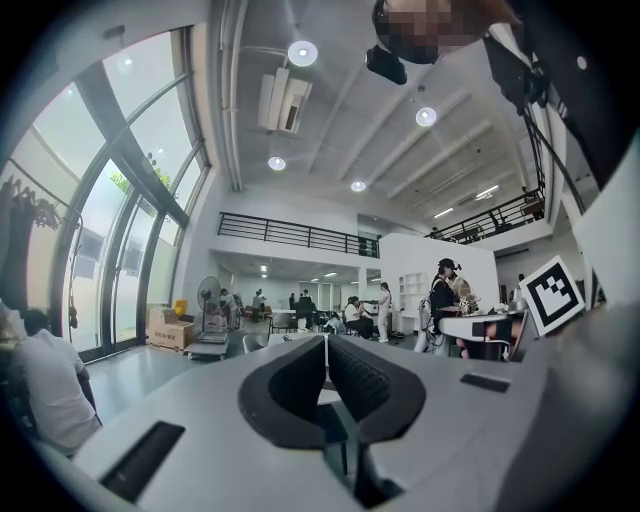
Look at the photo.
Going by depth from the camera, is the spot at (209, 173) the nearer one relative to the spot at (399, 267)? yes
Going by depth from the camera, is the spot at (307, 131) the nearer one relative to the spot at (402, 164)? yes
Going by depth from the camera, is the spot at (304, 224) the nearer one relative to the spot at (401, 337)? no
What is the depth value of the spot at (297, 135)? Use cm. 394
